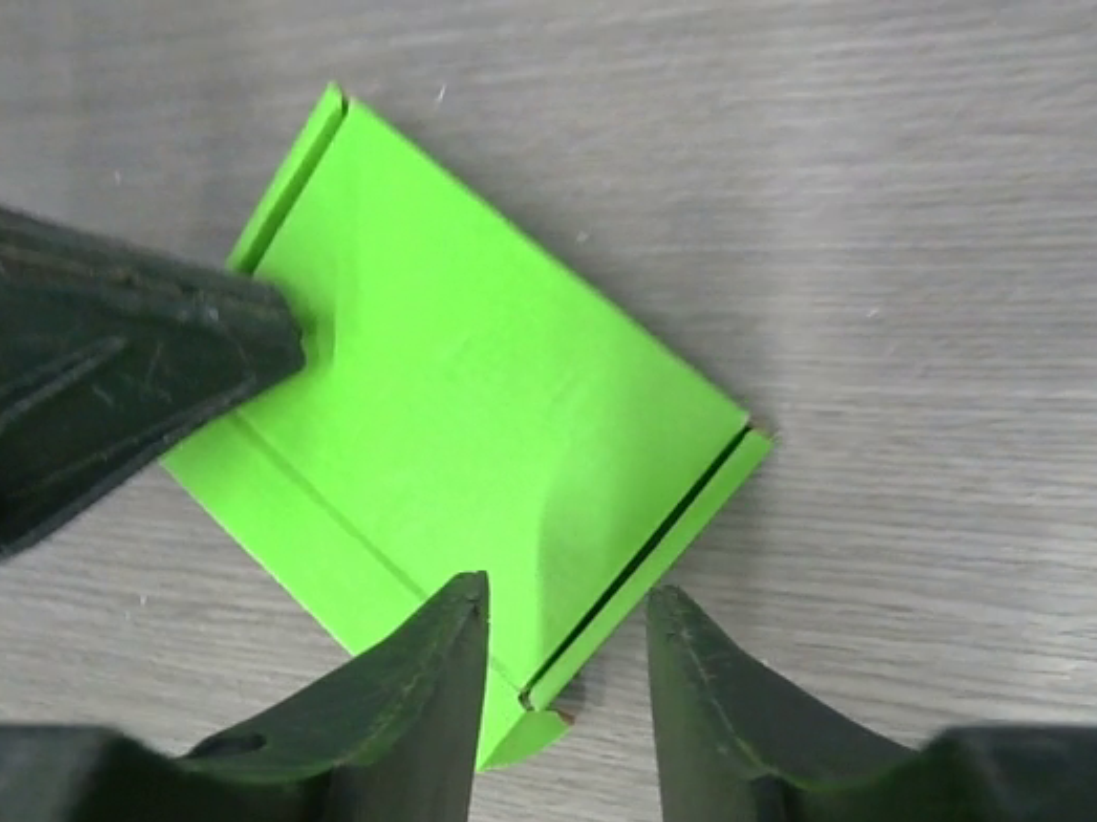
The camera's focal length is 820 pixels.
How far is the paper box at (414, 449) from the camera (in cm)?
19.5
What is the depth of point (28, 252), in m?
0.15
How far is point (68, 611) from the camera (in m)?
0.26
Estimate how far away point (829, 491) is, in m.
0.19
